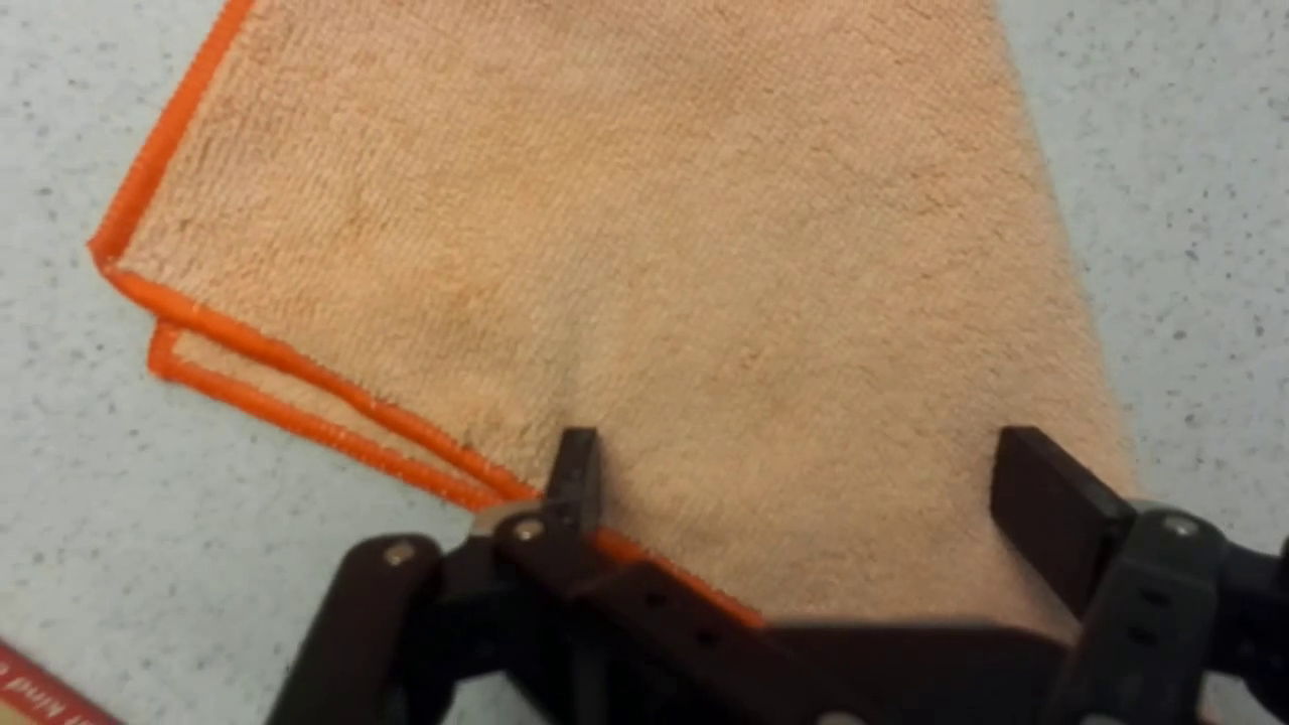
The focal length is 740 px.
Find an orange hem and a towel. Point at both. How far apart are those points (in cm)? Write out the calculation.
Orange hem: pixel (181, 313), depth ≈ 15.9 cm
Towel: pixel (498, 220), depth ≈ 15.8 cm
Gap across the image ≈ 7.1 cm
Depth gap = 15.9 - 15.8 = 0.1 cm
Straight-line distance = √(gap across the image² + depth gap²) = √(7.1² + 0.1²) = 7.1 cm
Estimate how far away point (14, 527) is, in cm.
16.5
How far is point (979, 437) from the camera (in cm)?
16.1
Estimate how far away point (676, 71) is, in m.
0.156
